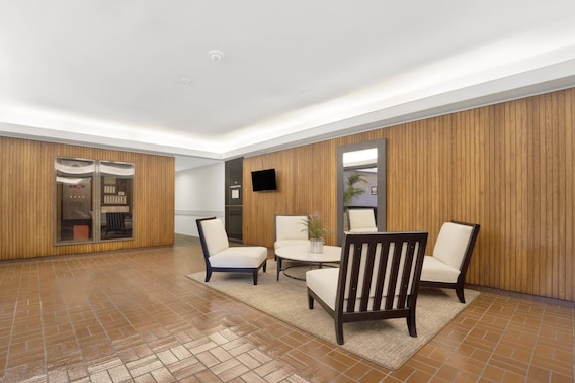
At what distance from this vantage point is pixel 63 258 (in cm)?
573

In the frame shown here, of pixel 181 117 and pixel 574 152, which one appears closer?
pixel 574 152

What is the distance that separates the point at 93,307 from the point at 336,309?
8.85 feet

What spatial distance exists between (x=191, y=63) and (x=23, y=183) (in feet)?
15.7

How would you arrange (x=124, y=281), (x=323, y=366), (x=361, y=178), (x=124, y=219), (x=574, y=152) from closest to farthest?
(x=323, y=366), (x=574, y=152), (x=124, y=281), (x=361, y=178), (x=124, y=219)

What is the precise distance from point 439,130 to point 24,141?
7694 millimetres

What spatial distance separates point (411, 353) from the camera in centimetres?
225

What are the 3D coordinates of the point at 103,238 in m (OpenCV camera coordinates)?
(-4.33, 1.12, 6.38)

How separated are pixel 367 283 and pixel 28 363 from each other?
2.68m

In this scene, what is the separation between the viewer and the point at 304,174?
6445 millimetres

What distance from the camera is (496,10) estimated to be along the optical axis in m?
2.66

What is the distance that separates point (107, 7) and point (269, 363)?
3.26m

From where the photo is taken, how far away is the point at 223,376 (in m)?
1.90

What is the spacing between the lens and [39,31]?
2.71 metres

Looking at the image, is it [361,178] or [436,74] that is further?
[361,178]

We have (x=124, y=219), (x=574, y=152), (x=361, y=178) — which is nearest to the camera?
(x=574, y=152)

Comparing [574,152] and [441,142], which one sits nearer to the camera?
[574,152]

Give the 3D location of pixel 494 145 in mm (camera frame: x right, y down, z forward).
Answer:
(2752, -619, 3920)

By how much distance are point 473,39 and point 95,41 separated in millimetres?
4035

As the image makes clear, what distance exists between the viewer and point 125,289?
370cm

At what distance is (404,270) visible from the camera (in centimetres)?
249

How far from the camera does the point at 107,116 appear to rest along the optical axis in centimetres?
541

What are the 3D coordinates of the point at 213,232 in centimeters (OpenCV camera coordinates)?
(-118, 66, 437)
